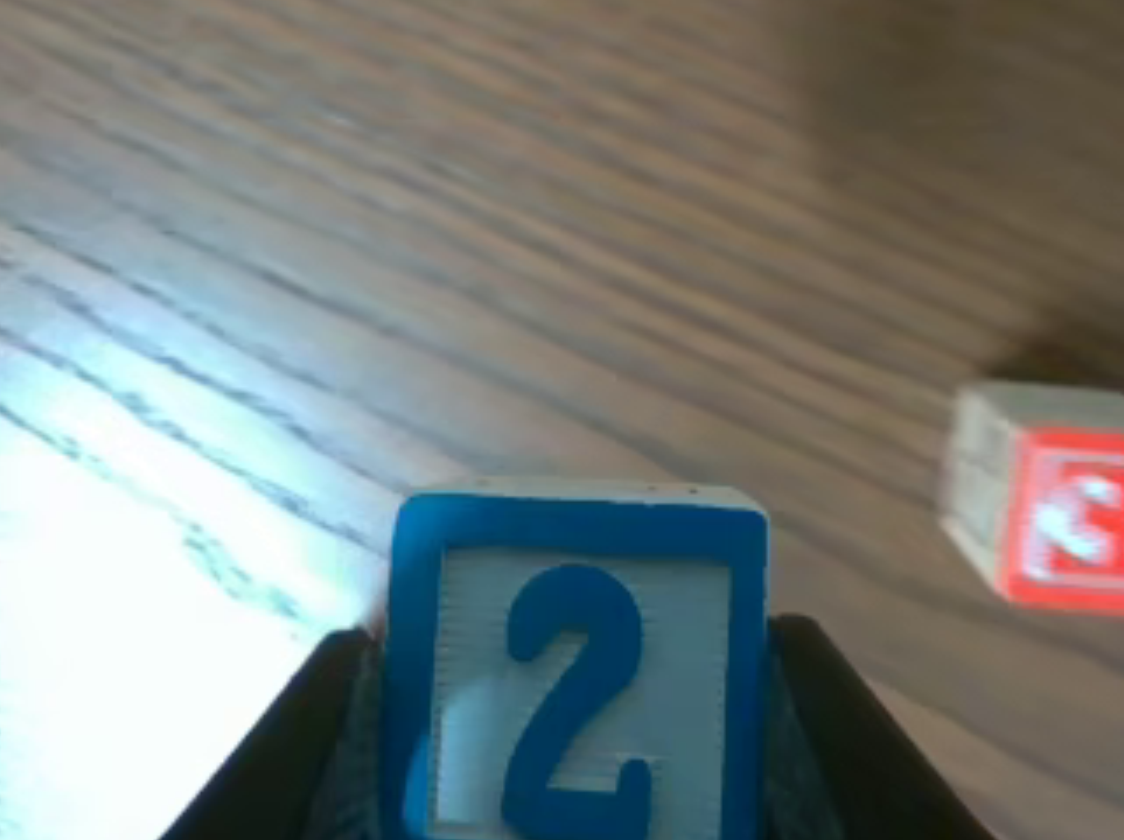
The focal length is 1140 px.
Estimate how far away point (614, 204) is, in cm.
20.6
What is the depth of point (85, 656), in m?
0.227
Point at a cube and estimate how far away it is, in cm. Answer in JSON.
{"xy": [579, 596], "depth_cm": 8.4}
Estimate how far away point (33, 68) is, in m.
0.206
